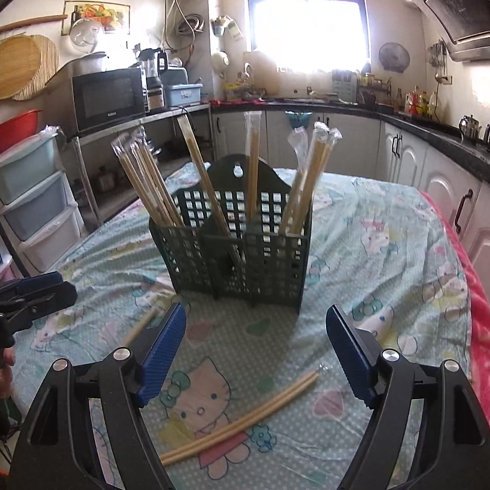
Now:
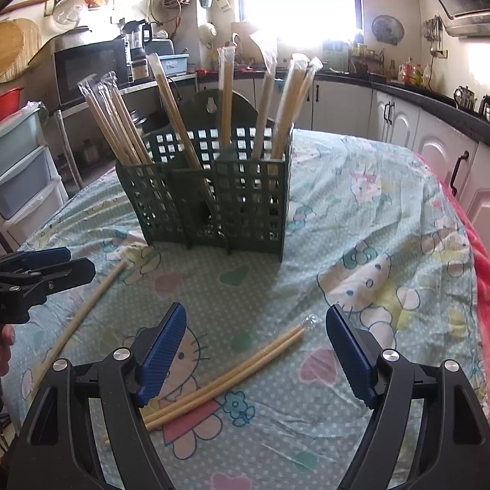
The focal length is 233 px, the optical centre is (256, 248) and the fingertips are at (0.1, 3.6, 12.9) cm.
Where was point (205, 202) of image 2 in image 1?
[230, 257]
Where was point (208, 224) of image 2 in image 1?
[232, 276]
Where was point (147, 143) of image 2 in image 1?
[175, 198]
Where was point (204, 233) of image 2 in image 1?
[230, 288]
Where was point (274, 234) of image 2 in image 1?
[294, 292]
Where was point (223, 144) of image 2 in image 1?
[250, 212]
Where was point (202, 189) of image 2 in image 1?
[230, 251]
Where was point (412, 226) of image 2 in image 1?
[415, 276]
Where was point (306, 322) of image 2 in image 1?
[320, 369]
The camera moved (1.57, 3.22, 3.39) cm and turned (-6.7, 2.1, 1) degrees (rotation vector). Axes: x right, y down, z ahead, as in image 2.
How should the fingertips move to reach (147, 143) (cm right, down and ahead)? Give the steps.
Match in image 1: (175, 198)
Lens distortion: too large to triangulate
Depth by eye ≈ 24.2 cm
Right of the camera ≈ -13.3 cm
Down from the camera ≈ -13.0 cm
Offset = (right, down, depth) − fingertips = (-13.3, -13.0, 24.2) − (0.1, 3.6, 12.9) = (-13.4, -16.6, 11.3) cm
Between the fingers? no
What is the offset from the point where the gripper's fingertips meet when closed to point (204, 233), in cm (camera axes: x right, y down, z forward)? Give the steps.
Match in image 1: (230, 288)
Lens distortion: small
Without the rotation = (230, 288) rotated by (6.7, -2.1, -1) degrees = (222, 261)
Parallax in y = 261 − 233 = 28 px
Pixels from centre = 261 − 248 = 13 px
Depth = (focal length × move down − pixels from centre × move ahead) / parallax = (233 × 3.22 − 13 × 3.39) / 28 = (750.26 − 44.07) / 28 = 706.19 / 28 = 25.2 cm
Right of the camera = (x − centre x) × depth / focal length = (204 − 256) × 25.2 / 233 = -5.6 cm
Down from the camera = (y − centre y) × depth / focal length = (233 − 248) × 25.2 / 233 = -1.6 cm
Offset = (right, down, depth) − fingertips = (-5.6, -1.6, 25.2) − (0.1, 3.6, 12.9) = (-5.7, -5.2, 12.3) cm
Between the fingers? no
